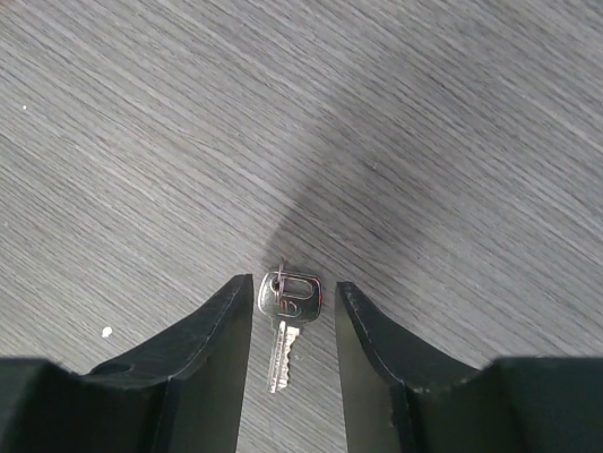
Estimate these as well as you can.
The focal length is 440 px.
- Let me know the depth of the silver key. I need it in mm.
= 172
- Who's closer to the camera, the spot at pixel (204, 385) or the spot at pixel (260, 174)?
= spot at pixel (204, 385)
